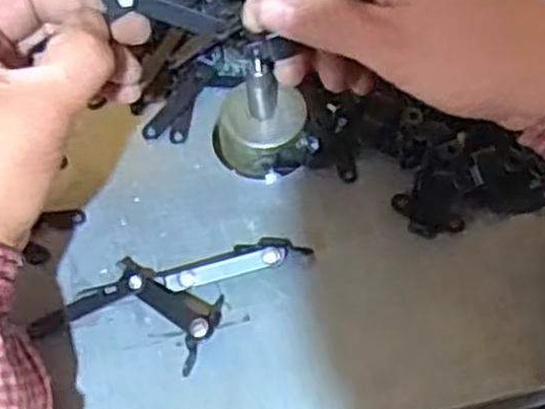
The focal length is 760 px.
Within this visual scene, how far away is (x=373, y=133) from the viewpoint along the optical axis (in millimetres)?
365

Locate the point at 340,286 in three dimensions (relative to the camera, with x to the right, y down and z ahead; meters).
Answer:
(0.031, 0.036, 0.335)

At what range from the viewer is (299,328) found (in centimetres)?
32.5

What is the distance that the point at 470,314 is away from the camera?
0.327 m

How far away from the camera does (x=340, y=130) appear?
1.203 feet

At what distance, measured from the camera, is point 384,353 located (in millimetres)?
320

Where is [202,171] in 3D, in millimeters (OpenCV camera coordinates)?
(-32, -15, 367)

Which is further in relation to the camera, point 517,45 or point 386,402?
point 386,402

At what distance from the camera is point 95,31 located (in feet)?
0.979

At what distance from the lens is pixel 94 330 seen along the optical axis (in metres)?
0.330

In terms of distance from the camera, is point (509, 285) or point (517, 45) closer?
point (517, 45)

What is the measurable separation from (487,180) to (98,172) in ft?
0.604

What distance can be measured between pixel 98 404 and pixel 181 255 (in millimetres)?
72

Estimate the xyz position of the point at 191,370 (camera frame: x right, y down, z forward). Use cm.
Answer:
(-3.2, 6.8, 31.6)

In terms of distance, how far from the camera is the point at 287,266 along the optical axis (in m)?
0.339

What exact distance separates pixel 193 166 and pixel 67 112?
0.315ft

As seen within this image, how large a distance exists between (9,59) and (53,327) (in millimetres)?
109

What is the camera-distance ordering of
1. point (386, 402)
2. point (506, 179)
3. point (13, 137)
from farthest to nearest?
point (506, 179) > point (386, 402) > point (13, 137)

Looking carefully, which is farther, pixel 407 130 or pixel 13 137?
pixel 407 130

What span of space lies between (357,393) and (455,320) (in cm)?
5.5

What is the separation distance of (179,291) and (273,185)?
0.069 m

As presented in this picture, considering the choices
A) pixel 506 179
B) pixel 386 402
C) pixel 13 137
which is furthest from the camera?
pixel 506 179

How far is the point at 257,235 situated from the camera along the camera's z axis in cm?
34.7
